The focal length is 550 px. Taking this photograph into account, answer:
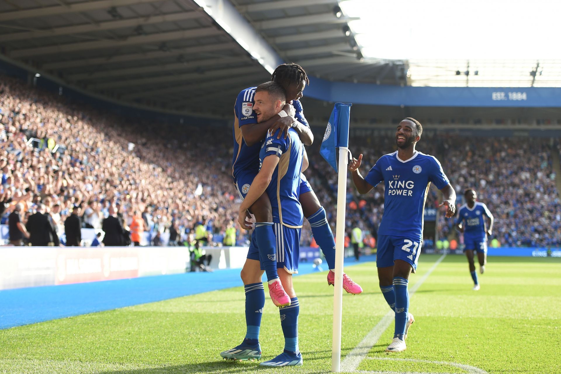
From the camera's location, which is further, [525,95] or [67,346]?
[525,95]

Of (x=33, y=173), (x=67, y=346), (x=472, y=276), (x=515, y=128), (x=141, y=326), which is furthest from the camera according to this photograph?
(x=515, y=128)

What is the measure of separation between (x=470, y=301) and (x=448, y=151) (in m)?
37.0

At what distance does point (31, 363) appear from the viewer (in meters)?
4.04

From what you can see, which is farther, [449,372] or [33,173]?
[33,173]

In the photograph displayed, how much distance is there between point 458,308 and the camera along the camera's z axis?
8.32 meters

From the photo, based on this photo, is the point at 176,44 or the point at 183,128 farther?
the point at 183,128

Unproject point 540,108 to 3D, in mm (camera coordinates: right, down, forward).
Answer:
(20204, -6085, 42500)

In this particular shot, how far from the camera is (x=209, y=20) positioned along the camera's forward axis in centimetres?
2144

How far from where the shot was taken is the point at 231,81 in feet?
112

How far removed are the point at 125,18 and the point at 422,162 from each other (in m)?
20.9

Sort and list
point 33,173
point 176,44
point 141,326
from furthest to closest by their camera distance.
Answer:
point 176,44, point 33,173, point 141,326

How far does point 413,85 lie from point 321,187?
32.6 ft

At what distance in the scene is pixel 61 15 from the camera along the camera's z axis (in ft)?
76.0

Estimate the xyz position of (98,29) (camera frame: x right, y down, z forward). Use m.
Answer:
(-8.03, -6.90, 24.11)

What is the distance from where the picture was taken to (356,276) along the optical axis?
16109 millimetres

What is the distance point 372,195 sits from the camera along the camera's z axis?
42656mm

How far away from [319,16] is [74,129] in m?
12.0

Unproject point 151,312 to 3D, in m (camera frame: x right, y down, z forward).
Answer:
(-1.78, 1.74, 7.60)

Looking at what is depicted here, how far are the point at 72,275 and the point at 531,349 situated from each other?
10.4 m

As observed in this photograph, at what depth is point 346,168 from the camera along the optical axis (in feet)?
13.2

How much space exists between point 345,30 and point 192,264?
1400 centimetres

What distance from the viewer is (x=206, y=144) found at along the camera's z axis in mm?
40062
